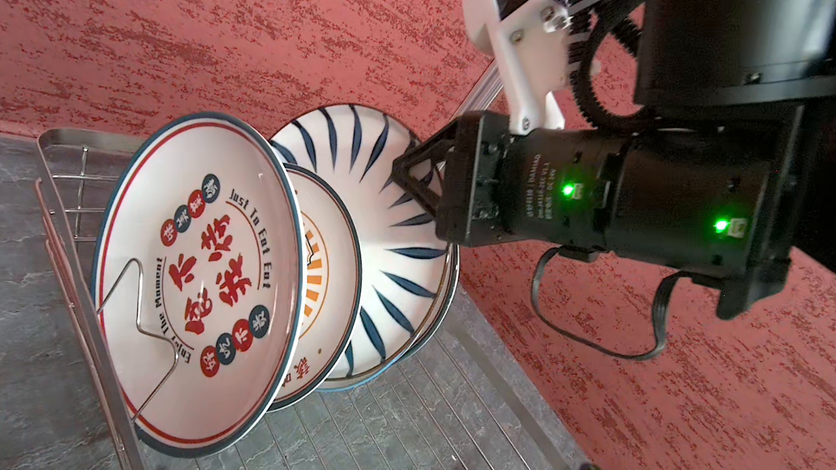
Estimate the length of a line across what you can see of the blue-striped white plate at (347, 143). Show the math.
Actual size ≈ 19.6 cm
Edge pixels: (343, 105), (395, 361)
Apparent size = √((395 − 343)² + (361 − 105)²) = 261 px
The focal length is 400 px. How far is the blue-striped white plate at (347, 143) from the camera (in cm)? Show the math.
Depth = focal length × actual size / apparent size = 400 × 19.6 / 261 = 30.0 cm
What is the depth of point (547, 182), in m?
0.196
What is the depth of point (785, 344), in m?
0.523
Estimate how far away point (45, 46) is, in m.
0.379
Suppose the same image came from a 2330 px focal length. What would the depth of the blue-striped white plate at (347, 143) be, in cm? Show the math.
Depth = focal length × actual size / apparent size = 2330 × 19.6 / 261 = 175.0 cm
